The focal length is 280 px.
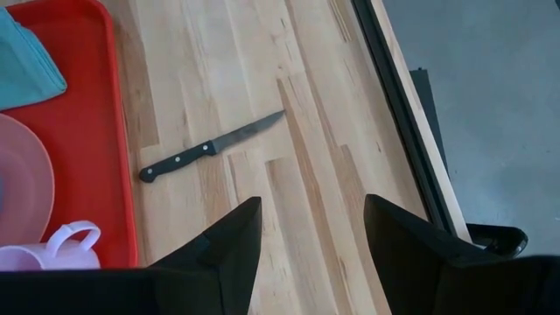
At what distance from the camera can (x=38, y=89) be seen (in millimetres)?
401

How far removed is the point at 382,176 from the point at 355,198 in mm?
46

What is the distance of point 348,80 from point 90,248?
0.403m

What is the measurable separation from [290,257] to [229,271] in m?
0.307

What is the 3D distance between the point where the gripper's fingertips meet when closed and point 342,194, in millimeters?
270

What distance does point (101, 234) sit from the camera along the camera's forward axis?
0.366m

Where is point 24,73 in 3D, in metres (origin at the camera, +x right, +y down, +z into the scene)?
(-0.371, -0.120, 0.400)

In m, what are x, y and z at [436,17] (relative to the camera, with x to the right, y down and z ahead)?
(0.720, -0.675, 1.341)

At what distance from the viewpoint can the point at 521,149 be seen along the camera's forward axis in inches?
47.48

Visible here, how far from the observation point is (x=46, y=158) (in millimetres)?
368

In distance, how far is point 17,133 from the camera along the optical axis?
14.96 inches

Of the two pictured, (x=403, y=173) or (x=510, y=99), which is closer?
(x=403, y=173)

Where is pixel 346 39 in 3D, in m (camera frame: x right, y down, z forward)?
(0.089, -0.174, 0.413)

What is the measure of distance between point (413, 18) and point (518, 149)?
2.457 ft

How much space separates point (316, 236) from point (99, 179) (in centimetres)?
30.0

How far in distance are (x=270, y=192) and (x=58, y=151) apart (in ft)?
0.991

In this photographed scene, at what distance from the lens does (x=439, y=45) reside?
130.8cm

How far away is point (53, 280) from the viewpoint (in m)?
0.035

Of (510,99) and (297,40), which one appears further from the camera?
(510,99)

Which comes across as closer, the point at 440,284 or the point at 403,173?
the point at 440,284

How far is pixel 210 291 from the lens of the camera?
0.054 m

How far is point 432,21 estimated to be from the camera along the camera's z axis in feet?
4.384

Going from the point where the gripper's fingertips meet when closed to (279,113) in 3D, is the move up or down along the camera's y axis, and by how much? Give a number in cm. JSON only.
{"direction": "up", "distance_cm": 8.1}

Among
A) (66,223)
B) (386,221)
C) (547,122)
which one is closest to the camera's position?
(386,221)

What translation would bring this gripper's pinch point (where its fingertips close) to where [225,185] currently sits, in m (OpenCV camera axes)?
(-0.090, 0.018, 0.268)

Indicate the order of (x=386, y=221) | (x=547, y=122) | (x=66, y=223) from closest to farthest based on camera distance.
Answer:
1. (x=386, y=221)
2. (x=66, y=223)
3. (x=547, y=122)

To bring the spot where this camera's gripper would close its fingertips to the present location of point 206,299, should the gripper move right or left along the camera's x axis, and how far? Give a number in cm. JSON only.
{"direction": "left", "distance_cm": 2.5}
